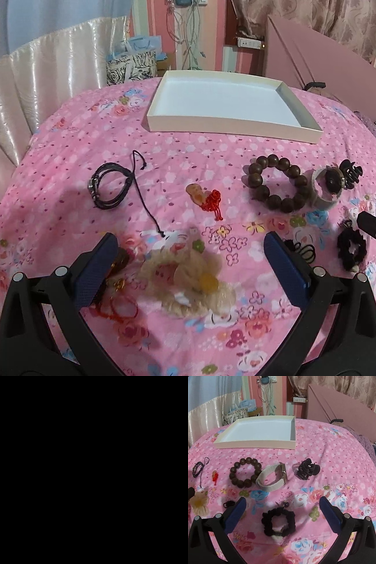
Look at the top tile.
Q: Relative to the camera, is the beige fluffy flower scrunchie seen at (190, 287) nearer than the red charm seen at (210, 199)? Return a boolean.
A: True
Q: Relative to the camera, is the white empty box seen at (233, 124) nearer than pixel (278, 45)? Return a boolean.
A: True
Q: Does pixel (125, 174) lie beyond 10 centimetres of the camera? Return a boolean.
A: True
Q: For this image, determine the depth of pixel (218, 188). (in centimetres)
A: 22.8 centimetres
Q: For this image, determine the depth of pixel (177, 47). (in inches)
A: 32.7 inches
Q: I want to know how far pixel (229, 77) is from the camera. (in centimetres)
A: 40.5 centimetres
